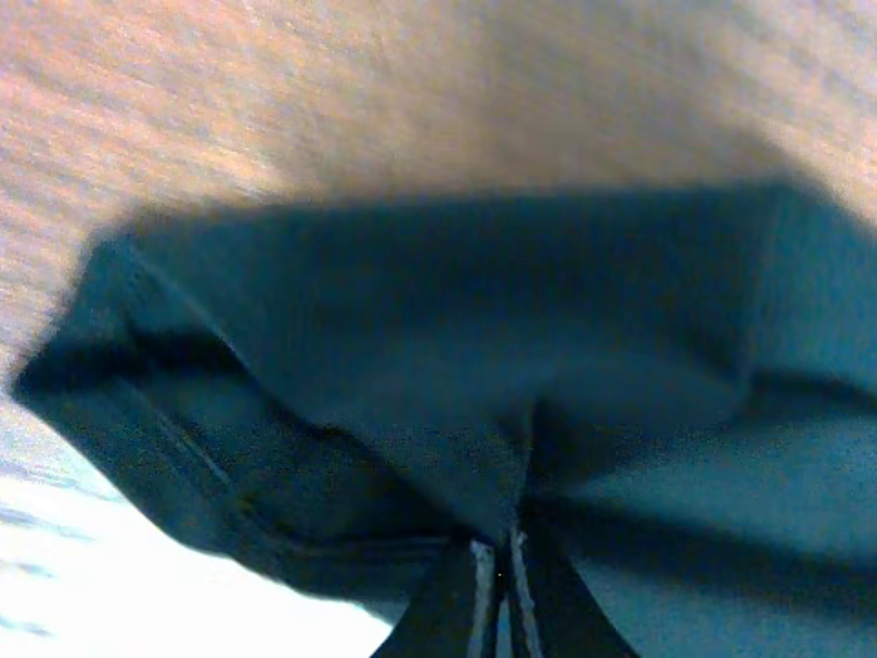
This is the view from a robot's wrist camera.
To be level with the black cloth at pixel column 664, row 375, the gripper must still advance 4.2 cm.
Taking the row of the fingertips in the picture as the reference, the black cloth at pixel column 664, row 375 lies above it.
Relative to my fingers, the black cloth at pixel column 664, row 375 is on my right.
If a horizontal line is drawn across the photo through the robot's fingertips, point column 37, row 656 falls below it.
